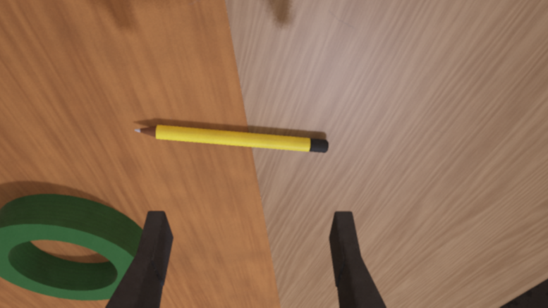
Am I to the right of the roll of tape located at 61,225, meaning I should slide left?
Yes.
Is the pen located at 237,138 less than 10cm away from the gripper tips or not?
Yes.
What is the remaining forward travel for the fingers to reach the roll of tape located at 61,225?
I'd say 5.1cm.
